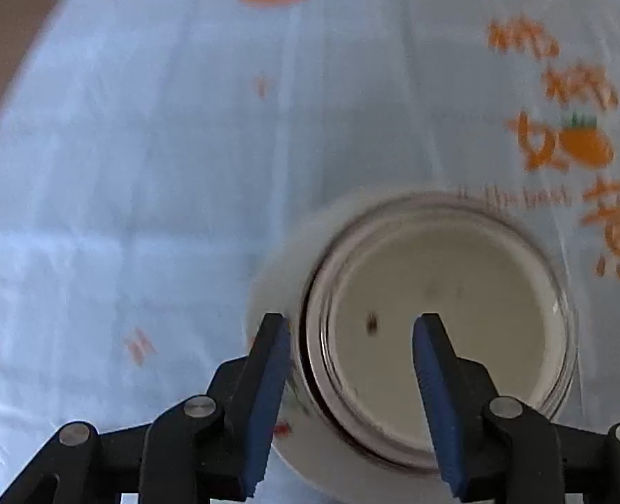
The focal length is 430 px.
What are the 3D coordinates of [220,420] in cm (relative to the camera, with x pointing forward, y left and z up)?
(8.0, 1.8, -3.4)

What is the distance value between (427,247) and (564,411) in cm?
17.4

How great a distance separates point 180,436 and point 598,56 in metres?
0.48

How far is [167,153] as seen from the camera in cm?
31.3

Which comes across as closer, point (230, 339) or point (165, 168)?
point (230, 339)

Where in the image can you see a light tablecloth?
(205, 125)

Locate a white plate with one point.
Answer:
(281, 279)

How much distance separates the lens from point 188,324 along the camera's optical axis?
265 mm

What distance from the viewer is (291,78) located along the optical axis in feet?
1.09

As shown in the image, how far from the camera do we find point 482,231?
159 millimetres

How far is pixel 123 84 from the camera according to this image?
345 millimetres

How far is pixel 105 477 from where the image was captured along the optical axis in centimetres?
6.9

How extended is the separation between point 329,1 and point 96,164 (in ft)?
0.88

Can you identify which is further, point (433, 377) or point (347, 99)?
point (347, 99)

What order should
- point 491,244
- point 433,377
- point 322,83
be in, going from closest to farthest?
point 433,377
point 491,244
point 322,83

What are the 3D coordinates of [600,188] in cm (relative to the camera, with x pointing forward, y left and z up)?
(28.1, -23.1, 4.7)

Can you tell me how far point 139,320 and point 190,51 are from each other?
0.25m

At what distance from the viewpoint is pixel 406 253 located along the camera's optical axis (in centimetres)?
15.7

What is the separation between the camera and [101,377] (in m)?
0.25
